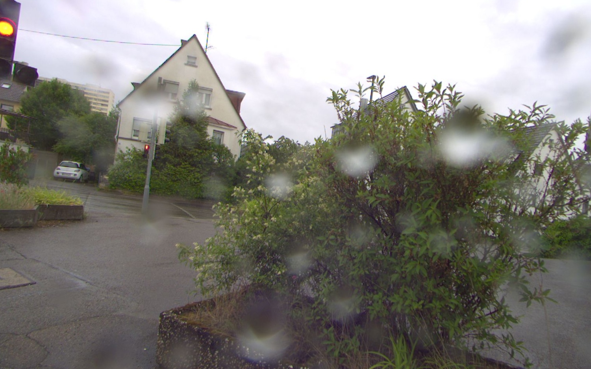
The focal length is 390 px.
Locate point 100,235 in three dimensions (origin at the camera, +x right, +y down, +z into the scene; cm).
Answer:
(-368, 94, 753)

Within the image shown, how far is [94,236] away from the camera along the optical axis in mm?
7423

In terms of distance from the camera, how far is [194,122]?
2554 cm

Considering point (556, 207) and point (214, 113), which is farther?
point (214, 113)

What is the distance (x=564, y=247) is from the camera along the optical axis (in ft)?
7.06

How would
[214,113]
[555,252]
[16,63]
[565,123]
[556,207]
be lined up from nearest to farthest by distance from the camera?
[555,252] < [556,207] < [565,123] < [16,63] < [214,113]

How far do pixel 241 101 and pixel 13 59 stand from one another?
2425 centimetres

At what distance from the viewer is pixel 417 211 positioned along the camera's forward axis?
2143mm

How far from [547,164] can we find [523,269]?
0.59 metres

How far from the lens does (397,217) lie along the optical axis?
230cm

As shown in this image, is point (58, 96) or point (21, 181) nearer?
point (21, 181)

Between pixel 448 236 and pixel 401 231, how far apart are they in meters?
0.31

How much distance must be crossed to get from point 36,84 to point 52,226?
322 cm

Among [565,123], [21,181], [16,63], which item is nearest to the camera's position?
[565,123]

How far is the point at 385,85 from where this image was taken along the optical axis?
7.84 ft

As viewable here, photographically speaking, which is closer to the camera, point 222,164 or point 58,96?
point 222,164

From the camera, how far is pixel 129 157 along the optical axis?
26.8 metres

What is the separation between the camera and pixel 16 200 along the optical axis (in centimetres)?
748

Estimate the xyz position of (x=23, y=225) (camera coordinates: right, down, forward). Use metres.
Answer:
(-4.86, 0.71, 7.20)

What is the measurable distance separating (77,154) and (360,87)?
3337 centimetres

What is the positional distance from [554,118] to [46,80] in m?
45.6

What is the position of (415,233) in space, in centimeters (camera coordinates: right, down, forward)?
(65, 26, 208)

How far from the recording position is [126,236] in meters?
7.77
